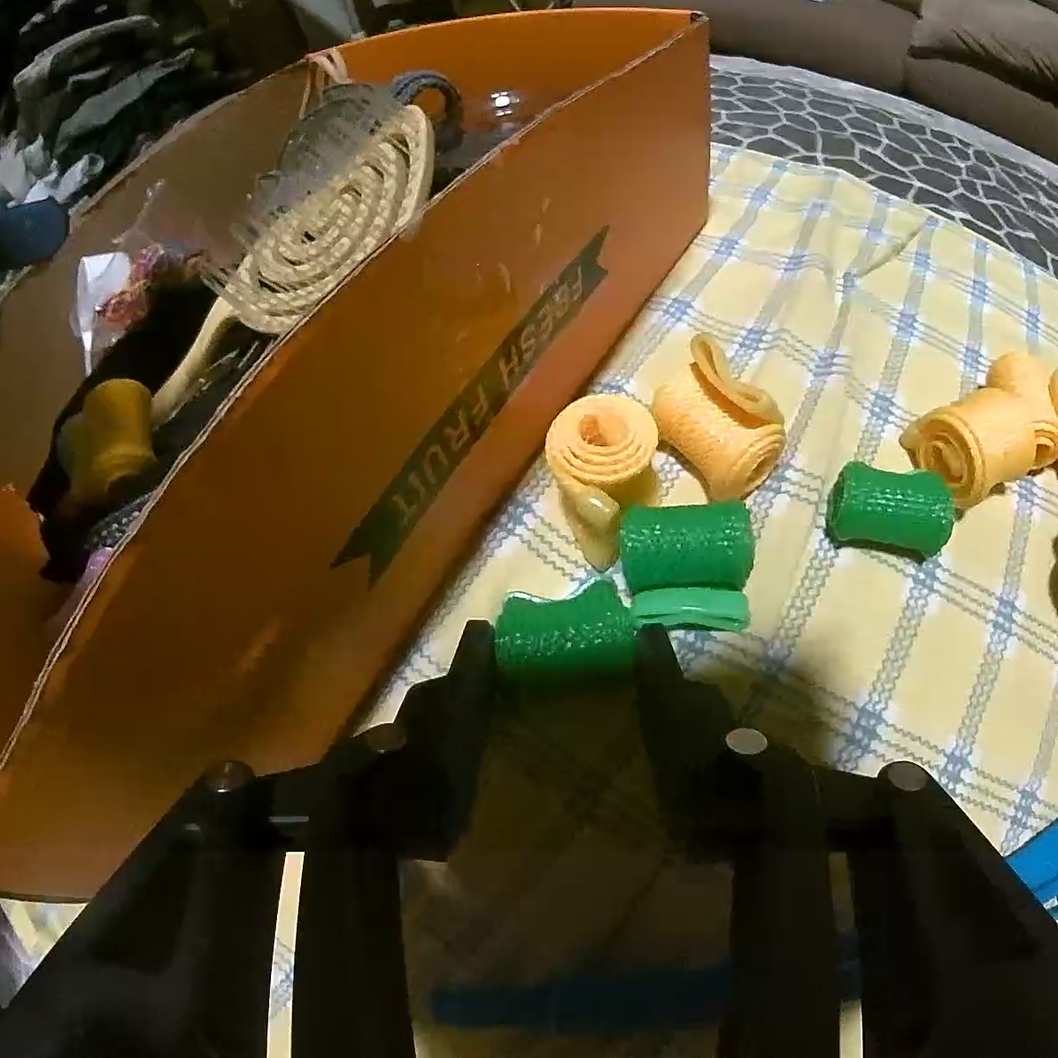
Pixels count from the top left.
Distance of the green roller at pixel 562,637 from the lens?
about 11.0 cm
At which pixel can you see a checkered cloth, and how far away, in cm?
869,678, 11.1 cm
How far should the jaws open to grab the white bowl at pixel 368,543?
No white bowl in view, so I can't say.
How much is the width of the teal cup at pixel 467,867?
I can't tell, because I don't see any teal cup.
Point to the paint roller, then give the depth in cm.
This photo doesn't show any paint roller.
